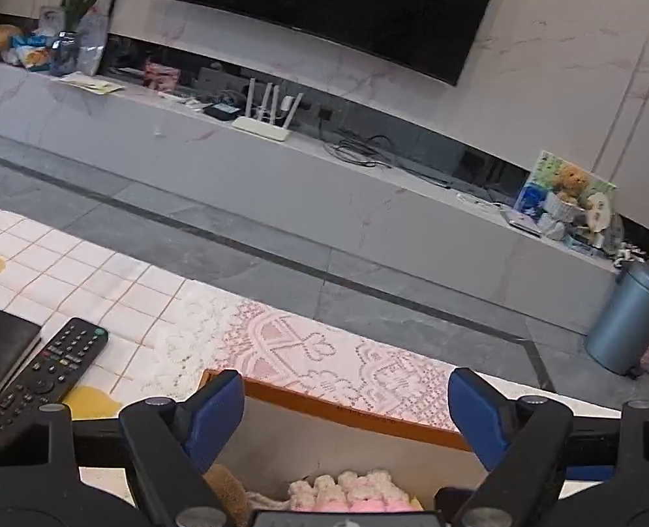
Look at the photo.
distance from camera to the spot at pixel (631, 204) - 1.87m
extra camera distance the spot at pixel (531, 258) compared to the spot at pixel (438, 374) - 1.18m
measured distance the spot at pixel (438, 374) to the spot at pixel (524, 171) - 1.58m
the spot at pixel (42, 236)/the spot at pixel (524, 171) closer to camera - the spot at pixel (42, 236)
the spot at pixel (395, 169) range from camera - 1.87m
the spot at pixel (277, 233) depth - 1.79m
